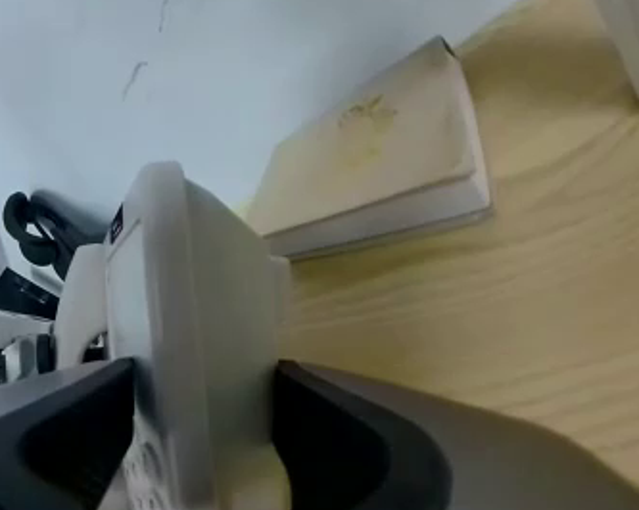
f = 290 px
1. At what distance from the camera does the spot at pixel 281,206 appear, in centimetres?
27.1 centimetres
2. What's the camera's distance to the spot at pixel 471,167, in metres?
0.154 metres
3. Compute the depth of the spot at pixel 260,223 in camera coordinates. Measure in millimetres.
284 millimetres
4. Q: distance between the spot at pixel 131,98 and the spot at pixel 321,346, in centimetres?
39.4 centimetres
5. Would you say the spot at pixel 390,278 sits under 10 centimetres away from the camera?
no
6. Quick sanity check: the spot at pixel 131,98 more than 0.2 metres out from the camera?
yes
